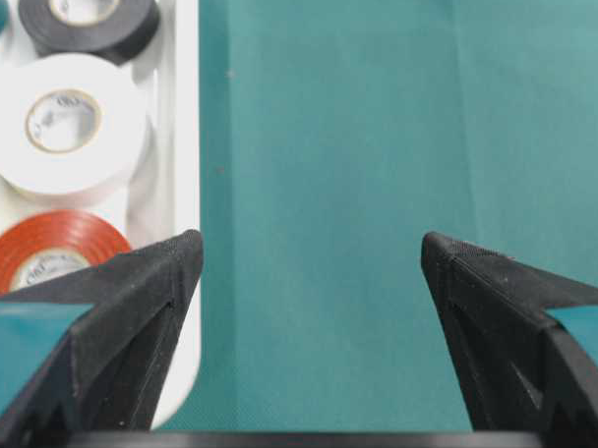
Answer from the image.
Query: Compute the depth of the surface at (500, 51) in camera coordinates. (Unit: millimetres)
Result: 340 millimetres
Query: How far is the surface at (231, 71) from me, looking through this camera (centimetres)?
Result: 33.3 centimetres
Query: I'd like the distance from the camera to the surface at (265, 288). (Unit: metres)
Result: 0.290 metres
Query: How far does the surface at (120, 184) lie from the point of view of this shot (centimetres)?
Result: 30.2 centimetres
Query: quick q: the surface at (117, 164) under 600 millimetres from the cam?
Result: yes
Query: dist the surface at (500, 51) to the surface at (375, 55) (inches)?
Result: 2.7 inches
